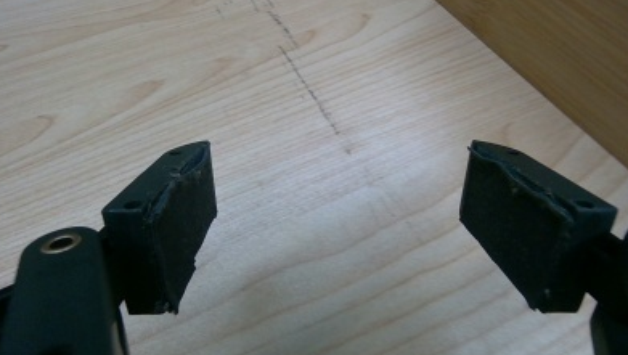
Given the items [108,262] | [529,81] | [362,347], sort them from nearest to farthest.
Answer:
[108,262] → [362,347] → [529,81]

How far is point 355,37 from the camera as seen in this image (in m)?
0.185

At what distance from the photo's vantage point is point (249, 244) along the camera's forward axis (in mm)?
127

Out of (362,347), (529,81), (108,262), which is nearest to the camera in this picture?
(108,262)

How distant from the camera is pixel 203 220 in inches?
3.68

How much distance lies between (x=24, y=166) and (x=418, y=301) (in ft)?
0.536

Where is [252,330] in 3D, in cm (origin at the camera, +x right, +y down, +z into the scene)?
(-2.0, 4.9, 11.3)

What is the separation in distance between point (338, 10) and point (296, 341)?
0.563ft

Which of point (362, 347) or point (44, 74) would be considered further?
point (44, 74)

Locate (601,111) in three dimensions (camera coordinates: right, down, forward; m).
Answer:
(0.120, -0.028, 0.144)

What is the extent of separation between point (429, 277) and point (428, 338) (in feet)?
0.065

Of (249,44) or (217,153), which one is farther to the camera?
(249,44)

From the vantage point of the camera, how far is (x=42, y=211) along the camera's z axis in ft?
0.437

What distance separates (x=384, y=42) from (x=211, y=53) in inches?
3.56

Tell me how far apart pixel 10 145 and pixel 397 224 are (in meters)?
0.165

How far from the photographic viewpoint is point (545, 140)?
151mm

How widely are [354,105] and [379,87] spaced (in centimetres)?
1.7

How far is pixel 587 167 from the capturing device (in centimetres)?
14.4

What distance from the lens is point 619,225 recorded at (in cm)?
12.8

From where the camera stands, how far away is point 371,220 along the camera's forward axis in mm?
132

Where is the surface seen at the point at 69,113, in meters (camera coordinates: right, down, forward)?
(-0.111, -0.029, 0.158)

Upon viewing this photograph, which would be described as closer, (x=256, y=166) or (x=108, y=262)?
(x=108, y=262)

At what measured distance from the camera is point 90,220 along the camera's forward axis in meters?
0.131
